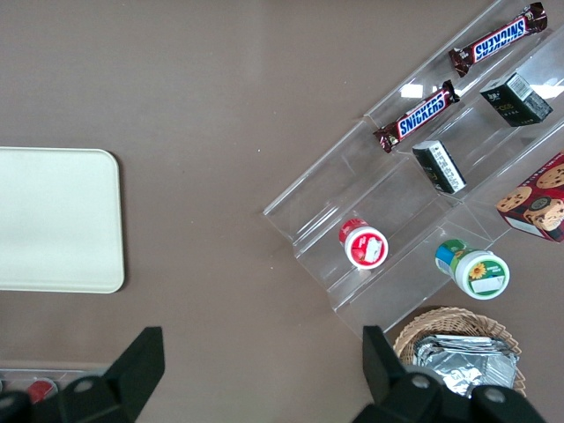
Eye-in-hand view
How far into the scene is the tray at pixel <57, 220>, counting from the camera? About 613 mm.
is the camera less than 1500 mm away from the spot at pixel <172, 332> Yes.
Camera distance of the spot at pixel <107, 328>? About 648 mm.
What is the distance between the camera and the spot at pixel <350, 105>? About 570 mm.
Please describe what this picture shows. The picture shows a brownish-grey surface with a clear tiered rack holding chocolate bars, small boxes and round containers, alongside a white tray, a patterned red box and a woven basket containing a foil-covered item, with black gripper fingers at the lower edge.
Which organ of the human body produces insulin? The pancreas
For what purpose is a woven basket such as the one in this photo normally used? Holding or serving items
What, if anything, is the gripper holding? The gripper does not appear to be holding anything.
